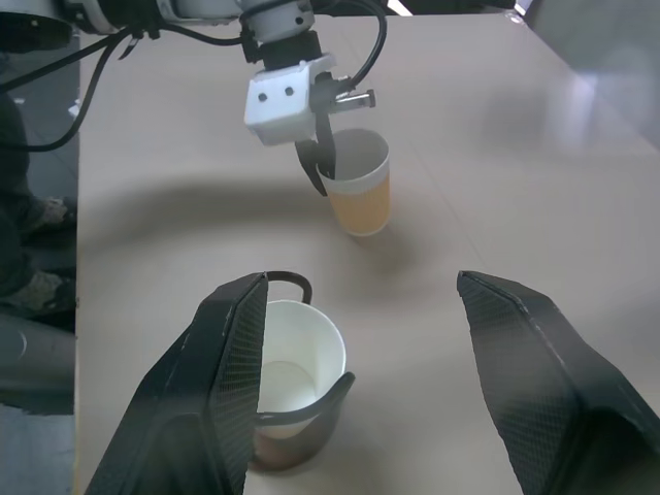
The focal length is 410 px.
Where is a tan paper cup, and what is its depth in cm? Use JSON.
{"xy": [360, 189], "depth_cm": 35.3}
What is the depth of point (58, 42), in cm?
31.8
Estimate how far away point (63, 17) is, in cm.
29.7
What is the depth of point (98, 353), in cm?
32.9
